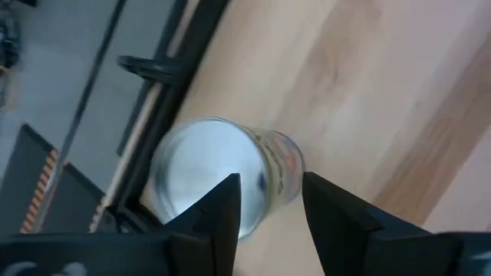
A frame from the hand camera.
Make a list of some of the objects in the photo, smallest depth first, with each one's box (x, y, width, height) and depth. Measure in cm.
1. silver tin can: [149, 117, 156, 121], 11.8 cm
2. black plastic clamp: [117, 56, 65, 28], 24.3 cm
3. black metal frame: [100, 0, 129, 232], 25.8 cm

